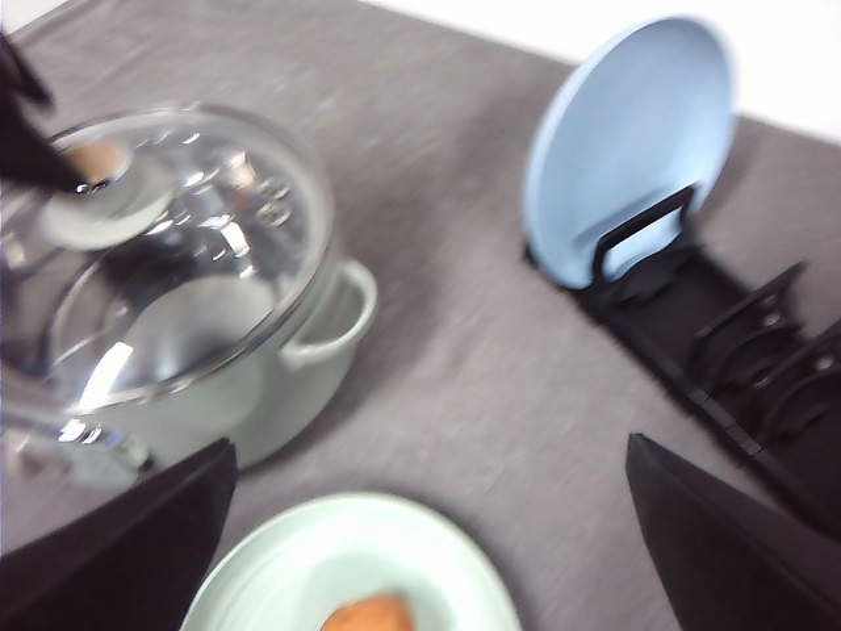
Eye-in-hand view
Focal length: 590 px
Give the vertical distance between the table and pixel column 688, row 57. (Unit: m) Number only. 0.160
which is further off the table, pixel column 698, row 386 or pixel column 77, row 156 pixel column 77, row 156
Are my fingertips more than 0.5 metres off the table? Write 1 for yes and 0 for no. 0
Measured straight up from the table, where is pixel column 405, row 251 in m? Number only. 0.000
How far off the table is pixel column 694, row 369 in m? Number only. 0.028
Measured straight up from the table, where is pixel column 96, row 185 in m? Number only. 0.193
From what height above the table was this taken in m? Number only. 0.408
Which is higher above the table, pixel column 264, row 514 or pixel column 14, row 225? pixel column 14, row 225
